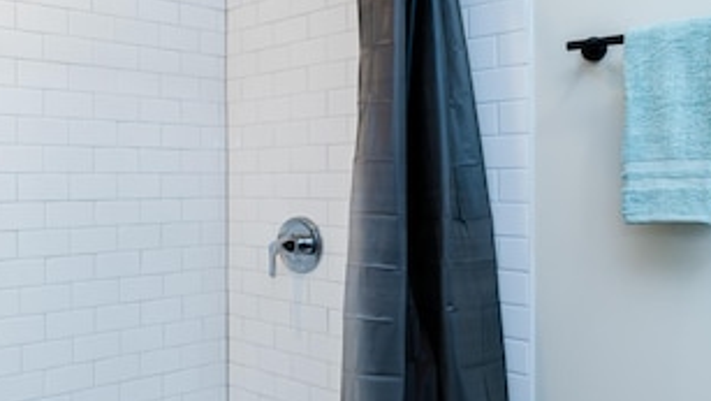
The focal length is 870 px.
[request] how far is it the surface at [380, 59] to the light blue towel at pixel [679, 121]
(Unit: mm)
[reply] About 559 millimetres
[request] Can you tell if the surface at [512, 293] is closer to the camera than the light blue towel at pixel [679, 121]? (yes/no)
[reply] No
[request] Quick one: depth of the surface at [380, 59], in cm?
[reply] About 176.4 centimetres
